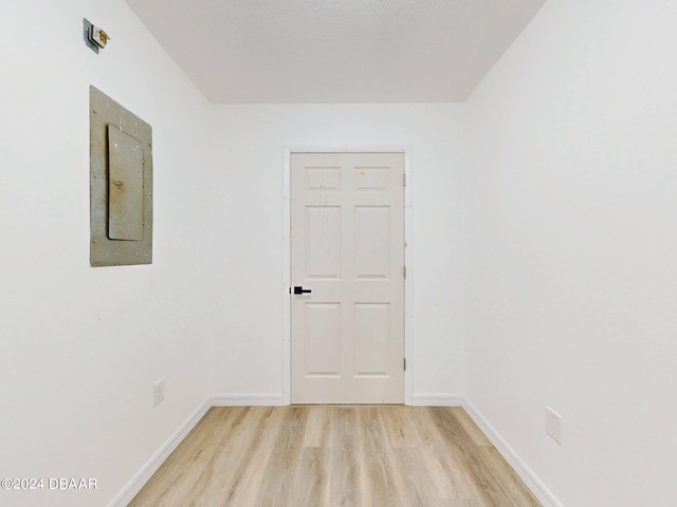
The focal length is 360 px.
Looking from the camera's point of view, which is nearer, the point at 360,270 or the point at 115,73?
the point at 115,73

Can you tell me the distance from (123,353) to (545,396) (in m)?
2.06

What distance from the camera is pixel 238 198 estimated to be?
297 centimetres

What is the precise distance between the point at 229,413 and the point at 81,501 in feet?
4.55

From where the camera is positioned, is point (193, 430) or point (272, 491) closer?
point (272, 491)

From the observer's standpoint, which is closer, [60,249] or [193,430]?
[60,249]

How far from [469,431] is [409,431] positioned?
1.34ft

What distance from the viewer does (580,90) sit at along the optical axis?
154 centimetres

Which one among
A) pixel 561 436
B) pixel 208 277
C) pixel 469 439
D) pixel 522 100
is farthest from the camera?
pixel 208 277

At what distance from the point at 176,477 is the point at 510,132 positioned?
2.75 m

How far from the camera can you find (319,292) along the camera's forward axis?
2.99 meters

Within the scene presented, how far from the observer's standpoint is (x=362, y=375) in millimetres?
2973

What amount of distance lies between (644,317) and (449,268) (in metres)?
1.76

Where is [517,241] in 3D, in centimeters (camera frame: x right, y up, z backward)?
(102, 7, -207)

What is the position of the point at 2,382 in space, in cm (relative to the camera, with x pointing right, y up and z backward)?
(-104, -40, -112)

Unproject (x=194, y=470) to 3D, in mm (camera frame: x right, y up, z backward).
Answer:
(-819, -1232, -2059)

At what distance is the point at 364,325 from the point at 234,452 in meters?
1.30

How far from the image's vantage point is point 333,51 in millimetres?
2203

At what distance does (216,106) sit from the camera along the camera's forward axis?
9.71 feet

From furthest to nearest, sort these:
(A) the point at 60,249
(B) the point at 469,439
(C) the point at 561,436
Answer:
(B) the point at 469,439 → (C) the point at 561,436 → (A) the point at 60,249

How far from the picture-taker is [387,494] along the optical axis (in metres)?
1.85

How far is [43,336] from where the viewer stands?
1.28 m

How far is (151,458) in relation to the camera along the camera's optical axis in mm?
2012
